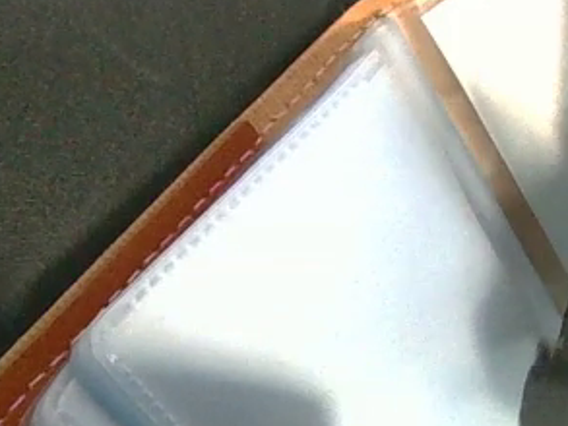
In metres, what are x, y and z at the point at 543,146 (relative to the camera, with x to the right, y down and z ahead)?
(0.041, -0.011, 0.118)

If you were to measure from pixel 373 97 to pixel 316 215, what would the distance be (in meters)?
0.02

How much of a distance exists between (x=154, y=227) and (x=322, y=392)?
0.102 feet

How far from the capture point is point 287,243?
9.6cm

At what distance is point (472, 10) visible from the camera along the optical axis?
0.11 metres

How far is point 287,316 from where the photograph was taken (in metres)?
0.10

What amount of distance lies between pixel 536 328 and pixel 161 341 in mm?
67

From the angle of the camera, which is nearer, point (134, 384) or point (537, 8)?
point (134, 384)

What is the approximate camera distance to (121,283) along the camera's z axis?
0.09 metres

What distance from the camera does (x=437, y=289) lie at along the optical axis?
110mm

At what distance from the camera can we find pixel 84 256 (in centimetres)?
8.7

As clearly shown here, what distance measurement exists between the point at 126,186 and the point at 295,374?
0.03 meters

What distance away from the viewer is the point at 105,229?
0.09m

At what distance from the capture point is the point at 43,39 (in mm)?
85

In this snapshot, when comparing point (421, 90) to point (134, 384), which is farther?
point (421, 90)

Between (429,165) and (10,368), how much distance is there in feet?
0.20

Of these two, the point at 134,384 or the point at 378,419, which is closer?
the point at 134,384

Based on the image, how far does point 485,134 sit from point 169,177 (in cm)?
4.9

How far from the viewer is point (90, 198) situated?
88 millimetres

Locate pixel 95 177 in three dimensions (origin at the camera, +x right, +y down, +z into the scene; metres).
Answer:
(-0.021, -0.004, 0.088)

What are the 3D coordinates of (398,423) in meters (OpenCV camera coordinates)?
(0.016, 0.030, 0.107)
